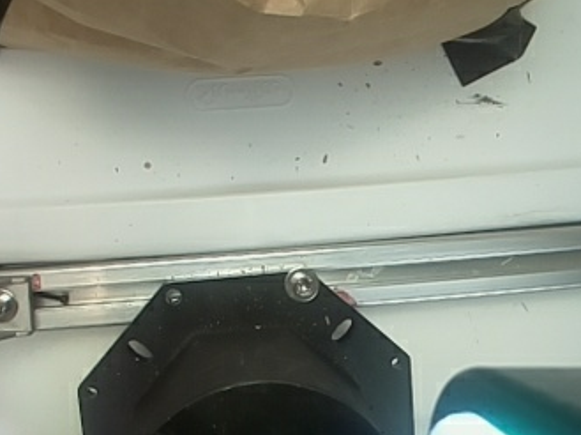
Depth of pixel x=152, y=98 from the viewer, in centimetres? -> 26.4 cm.
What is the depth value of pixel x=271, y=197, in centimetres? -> 27.2 cm.
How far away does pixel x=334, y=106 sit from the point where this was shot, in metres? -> 0.276 m.
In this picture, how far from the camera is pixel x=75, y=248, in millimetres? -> 260 mm.
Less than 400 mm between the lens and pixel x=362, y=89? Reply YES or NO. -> YES.
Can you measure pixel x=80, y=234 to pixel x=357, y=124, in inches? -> 5.4 in.
